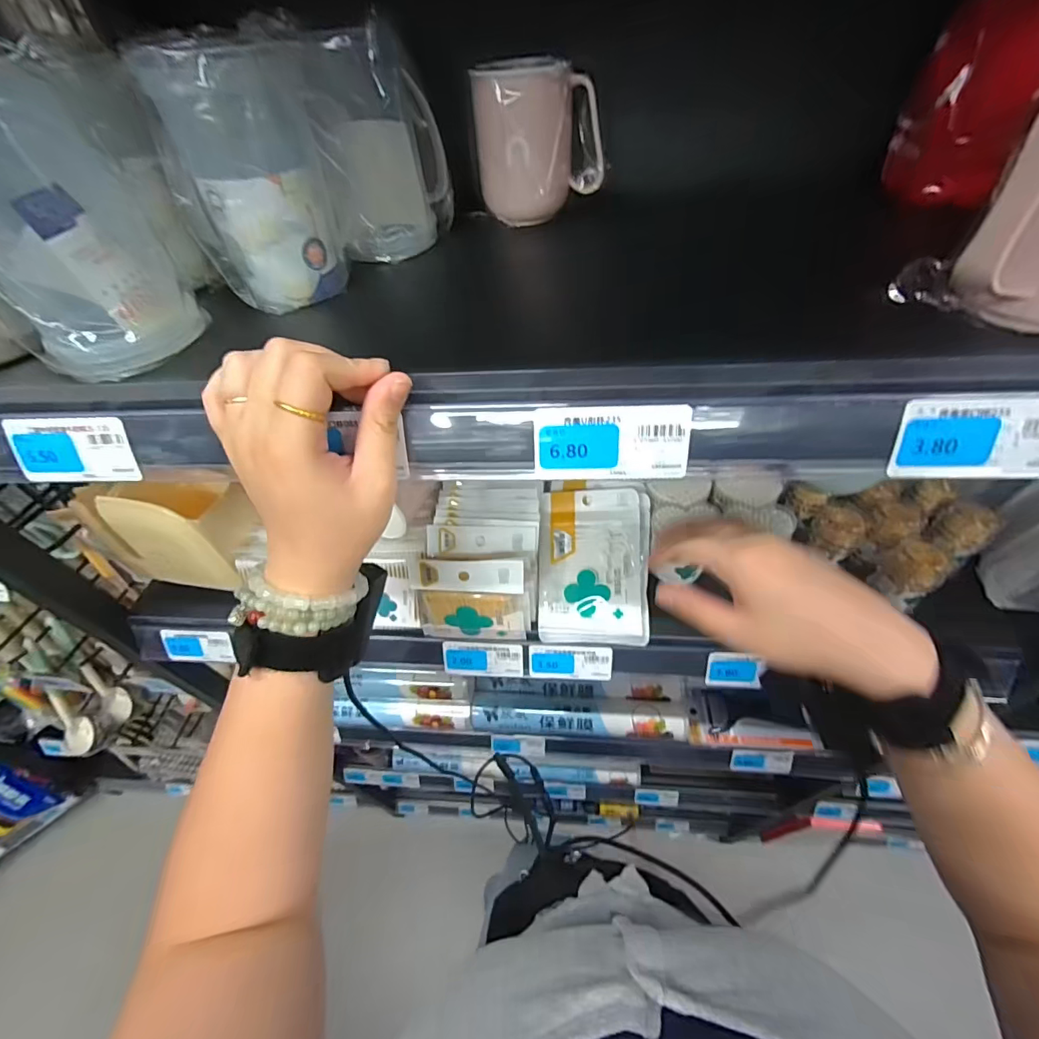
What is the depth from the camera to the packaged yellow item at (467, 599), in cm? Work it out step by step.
Opposite edges: (417, 599), (530, 599)
Actual size across the view ≈ 10.5 cm
Size in the image = 530 - 417 = 113 px
Focal length ≈ 450 px
Distance = focal length × actual size / size in the image = 450 × 10.5 / 113 = 41.8 cm
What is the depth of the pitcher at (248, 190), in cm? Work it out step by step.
Opposite edges: (191, 32), (298, 311)
Actual size across the view ≈ 19.6 cm
Size in the image = √((298 - 191)² + (311 - 32)²) = 299 px
Distance = focal length × actual size / size in the image = 450 × 19.6 / 299 = 29.5 cm
